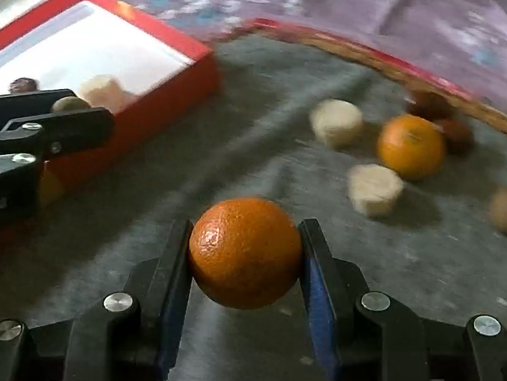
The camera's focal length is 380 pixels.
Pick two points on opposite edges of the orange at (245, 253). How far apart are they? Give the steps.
Physical span ≈ 3.1 cm
Edges: (245, 197), (245, 308)
Apparent span = 308 - 197 = 111 px
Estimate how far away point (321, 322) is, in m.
0.07
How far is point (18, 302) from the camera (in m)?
0.16
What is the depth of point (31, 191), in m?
0.10
